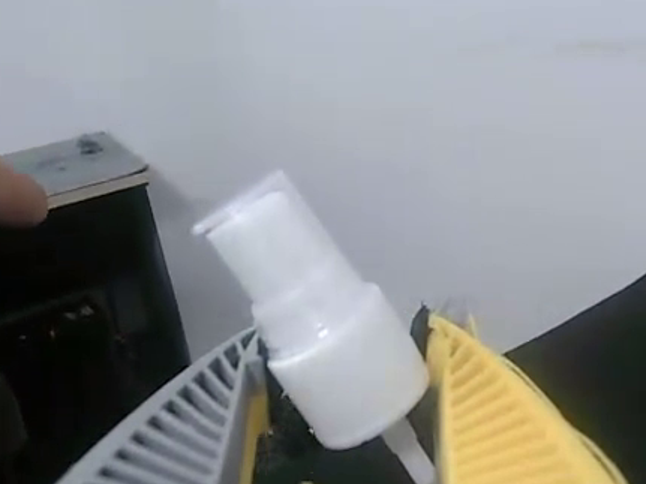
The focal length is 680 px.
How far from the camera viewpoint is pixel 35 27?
118.9 centimetres

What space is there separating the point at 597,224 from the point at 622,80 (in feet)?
0.517

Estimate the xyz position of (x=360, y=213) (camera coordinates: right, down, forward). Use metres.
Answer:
(0.056, -0.043, 1.016)

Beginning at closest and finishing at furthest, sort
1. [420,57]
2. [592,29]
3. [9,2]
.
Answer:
[592,29] < [420,57] < [9,2]

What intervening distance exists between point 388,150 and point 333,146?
116 millimetres

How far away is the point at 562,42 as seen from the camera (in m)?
0.655

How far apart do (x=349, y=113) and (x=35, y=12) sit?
24.02 inches

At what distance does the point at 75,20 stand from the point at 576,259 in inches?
37.12

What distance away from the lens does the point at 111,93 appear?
1265 millimetres

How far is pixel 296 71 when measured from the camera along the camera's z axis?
39.31 inches

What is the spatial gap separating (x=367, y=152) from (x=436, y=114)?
0.508 ft

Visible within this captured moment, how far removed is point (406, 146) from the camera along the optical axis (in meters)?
0.883

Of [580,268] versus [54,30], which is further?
[54,30]

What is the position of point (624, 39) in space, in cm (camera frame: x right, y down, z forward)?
(27.5, -18.5, 60.3)

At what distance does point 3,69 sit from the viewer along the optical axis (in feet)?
3.945

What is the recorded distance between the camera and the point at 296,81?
39.68 inches

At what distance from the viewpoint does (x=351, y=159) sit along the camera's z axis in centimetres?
98.4

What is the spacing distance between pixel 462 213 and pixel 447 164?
6.6 centimetres

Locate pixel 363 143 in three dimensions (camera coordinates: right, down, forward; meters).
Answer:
(0.057, -0.139, 0.951)

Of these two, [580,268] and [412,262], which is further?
[412,262]

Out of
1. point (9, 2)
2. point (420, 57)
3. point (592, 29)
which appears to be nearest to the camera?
point (592, 29)

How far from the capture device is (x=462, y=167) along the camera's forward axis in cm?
82.2

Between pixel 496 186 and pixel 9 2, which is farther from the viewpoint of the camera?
pixel 9 2
